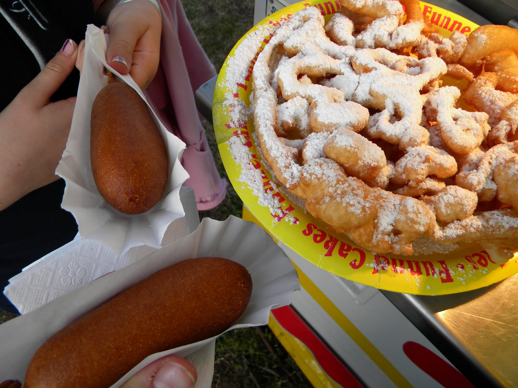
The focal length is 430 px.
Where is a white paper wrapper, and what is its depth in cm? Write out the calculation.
Position in the image: (82, 175)
Edges: (88, 26), (130, 247)
Size in the image = √((130 − 88)² + (247 − 26)²) = 225 px
Actual size ≈ 16.0 cm
Depth = focal length × actual size / size in the image = 430 × 16.0 / 225 = 30.6 cm
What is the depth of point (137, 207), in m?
0.296
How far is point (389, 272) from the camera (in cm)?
28.1
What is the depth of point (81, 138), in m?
0.309
